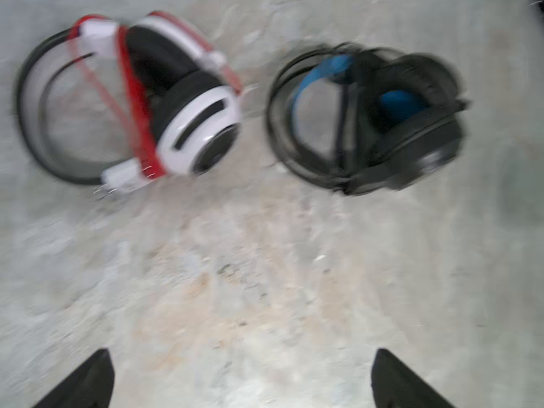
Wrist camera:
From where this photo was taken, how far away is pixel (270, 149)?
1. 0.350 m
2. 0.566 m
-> 1
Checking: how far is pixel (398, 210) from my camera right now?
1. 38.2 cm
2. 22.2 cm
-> 1
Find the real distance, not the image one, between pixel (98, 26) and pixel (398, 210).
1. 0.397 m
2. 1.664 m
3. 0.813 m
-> 1
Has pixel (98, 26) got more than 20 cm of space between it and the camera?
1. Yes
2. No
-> 1
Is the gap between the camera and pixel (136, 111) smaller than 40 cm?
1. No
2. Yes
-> 2
